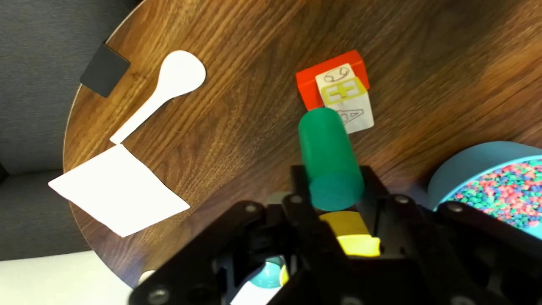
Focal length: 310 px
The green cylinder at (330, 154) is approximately 2.7 cm in width.
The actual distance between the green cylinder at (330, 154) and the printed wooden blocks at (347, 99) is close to 7.3 cm.
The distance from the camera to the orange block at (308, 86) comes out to 27.7 cm.
